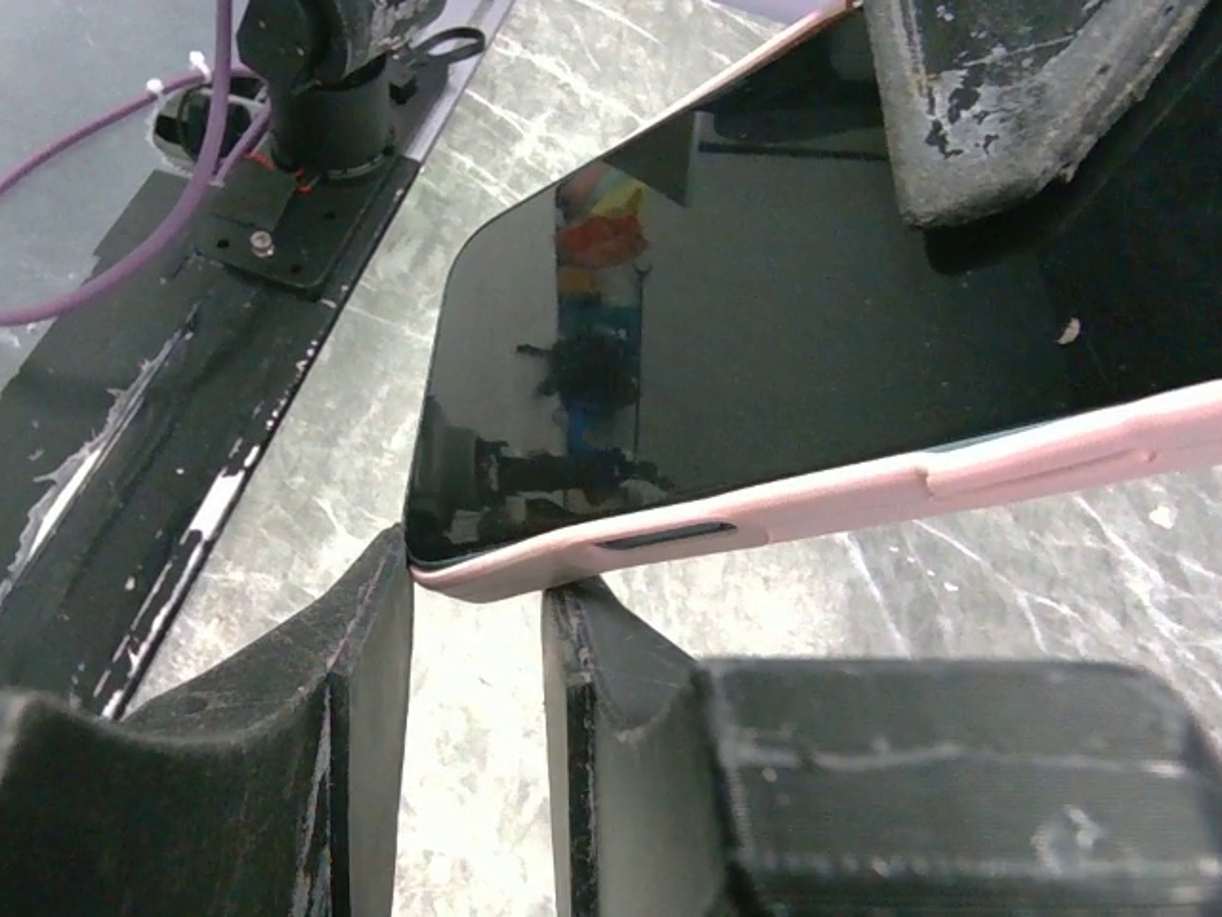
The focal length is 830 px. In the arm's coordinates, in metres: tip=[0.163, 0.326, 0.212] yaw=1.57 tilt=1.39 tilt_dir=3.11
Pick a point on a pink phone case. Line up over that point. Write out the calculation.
Pink phone case: at (877, 488)
Spot straight below the gripper: (485, 558)
Gap right in the picture ≈ 0.033 m
Gap up in the picture ≈ -0.020 m (measured parallel to the ground, though from here the point appears above the landing spot)
Picture right, in the arm's axes = (cos(yaw), sin(yaw)) = (cos(1.57), sin(1.57)) = (0.001, 1.000)
Picture up, in the arm's axes = (-sin(yaw), cos(yaw)) = (-1.000, 0.001)
Move = gap right × picture right + gap up × picture up = 0.033 × (0.001, 1.000) + (-0.020) × (-1.000, 0.001) = (0.020, 0.033) m
New position = tip + move = (0.163, 0.326) + (0.020, 0.033) = (0.183, 0.359) m
Distance to move = √(0.020² + 0.033²) = 0.039 m
Already lined up (within 0.02 m)? 0.039 ≥ 0.02, so no
